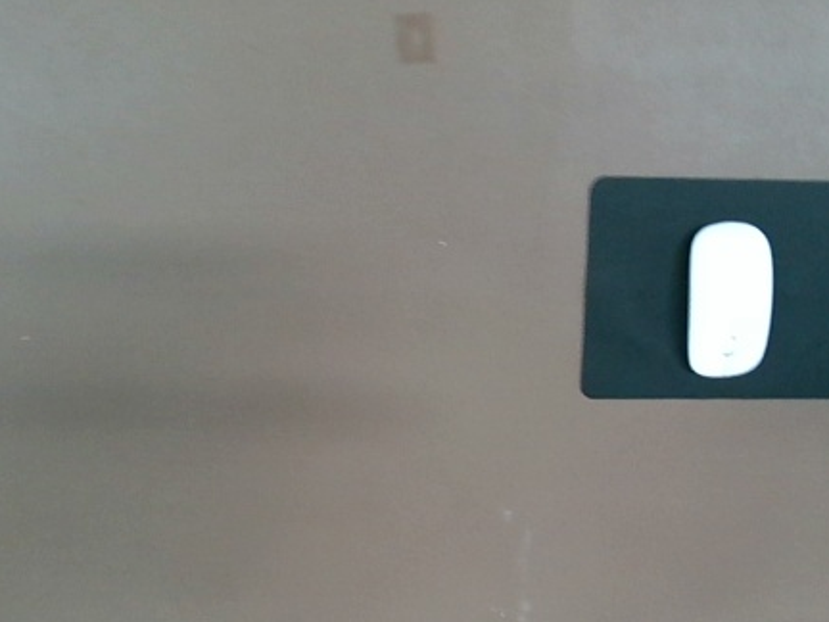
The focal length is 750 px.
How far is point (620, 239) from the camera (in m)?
0.53
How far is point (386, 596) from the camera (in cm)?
60.8
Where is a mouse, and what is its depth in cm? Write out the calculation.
Pixel: (728, 254)
Opposite edges: (730, 221), (730, 377)
Apparent size = 377 - 221 = 156 px
True size ≈ 11.2 cm
Distance from the camera = focal length * true size / apparent size = 750 * 11.2 / 156 = 53.8 cm
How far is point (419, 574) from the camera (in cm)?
60.3
